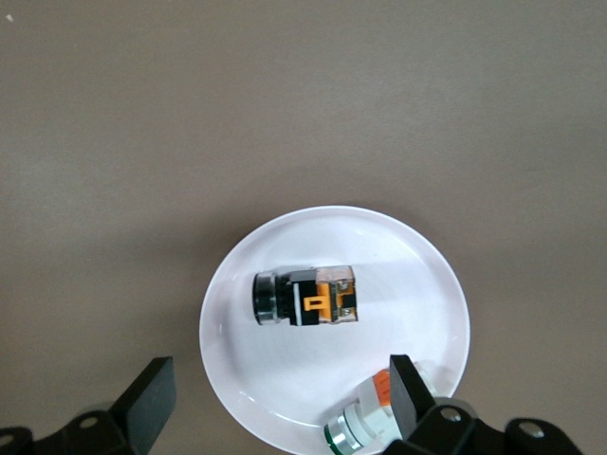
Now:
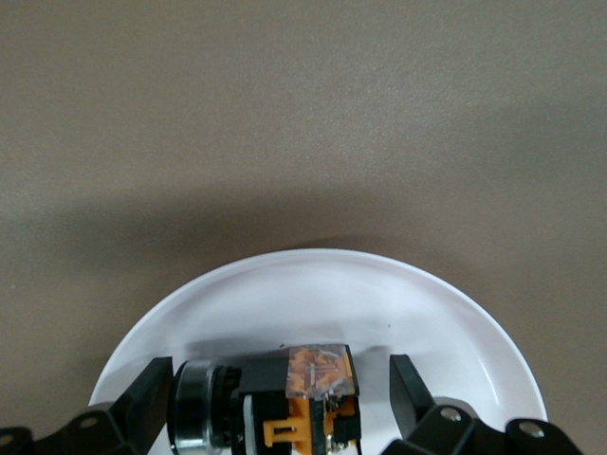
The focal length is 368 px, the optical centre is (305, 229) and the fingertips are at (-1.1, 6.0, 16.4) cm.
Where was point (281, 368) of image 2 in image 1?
[312, 272]
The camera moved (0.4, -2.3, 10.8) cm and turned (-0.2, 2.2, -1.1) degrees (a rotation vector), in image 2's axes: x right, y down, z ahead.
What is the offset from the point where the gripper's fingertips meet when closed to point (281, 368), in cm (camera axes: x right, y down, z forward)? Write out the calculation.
Same point in image 1: (312, 272)
Lens distortion: small
With the camera's turn undone = (312, 272) rotated by (0.2, -2.2, 1.1) degrees = (297, 271)
Shift in y = 271 − 368 = -97 px
Pixels from centre = 271 − 229 = 42 px
Depth = (focal length × move down − pixels from centre × move ahead) ÷ shift = (368 × (-2.3) − 42 × 10.8) ÷ (-97) = (-846.4 − 453.6) ÷ (-97) = -1300 ÷ (-97) = 13.4 cm
Right of the camera = (x − centre x) × depth ÷ focal length = (281 − 305) × 13.4 ÷ 368 = -0.9 cm
Down from the camera = (y − centre y) × depth ÷ focal length = (368 − 229) × 13.4 ÷ 368 = 5.1 cm
Offset = (right, down, depth) − fingertips = (-0.9, 5.1, 13.4) − (-1.1, 6.0, 16.4) = (0.2, -0.9, -3.0) cm
Between the fingers? maybe
